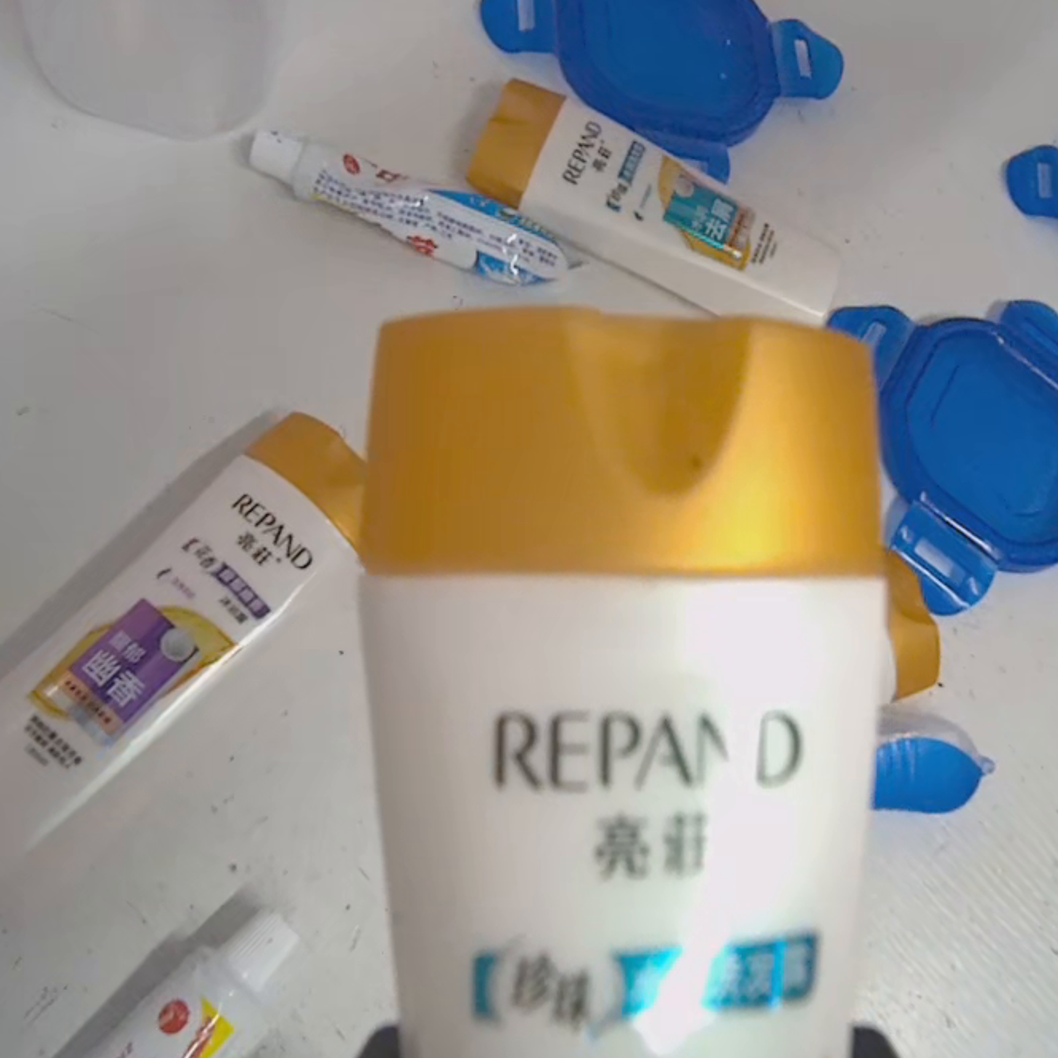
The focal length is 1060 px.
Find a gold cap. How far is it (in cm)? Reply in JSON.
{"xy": [530, 110], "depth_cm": 33.1}
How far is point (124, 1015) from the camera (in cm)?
22.4
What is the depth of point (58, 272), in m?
0.289
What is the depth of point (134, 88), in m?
0.305
